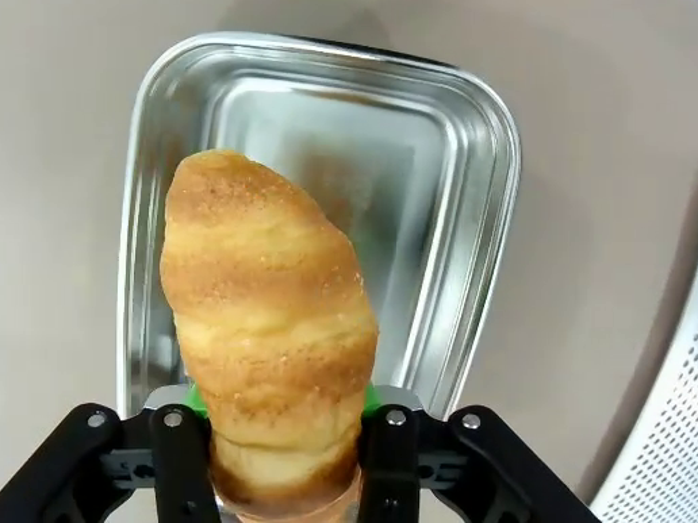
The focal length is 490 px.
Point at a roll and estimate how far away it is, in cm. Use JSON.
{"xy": [268, 320], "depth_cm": 9.3}
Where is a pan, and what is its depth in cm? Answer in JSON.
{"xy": [451, 227], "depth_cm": 19.3}
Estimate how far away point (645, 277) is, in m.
0.191
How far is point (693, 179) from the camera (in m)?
0.178
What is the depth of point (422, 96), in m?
0.182
